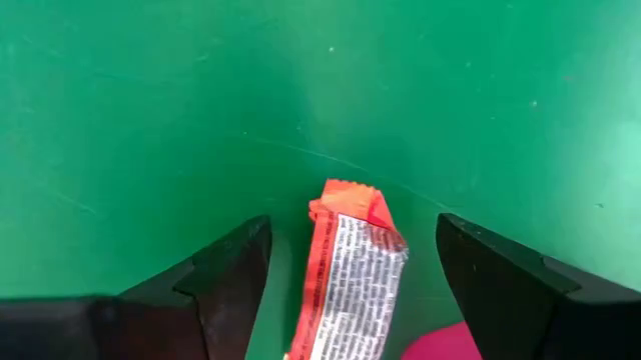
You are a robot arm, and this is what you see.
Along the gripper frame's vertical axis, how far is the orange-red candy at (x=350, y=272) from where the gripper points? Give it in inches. Down by 0.1 inches
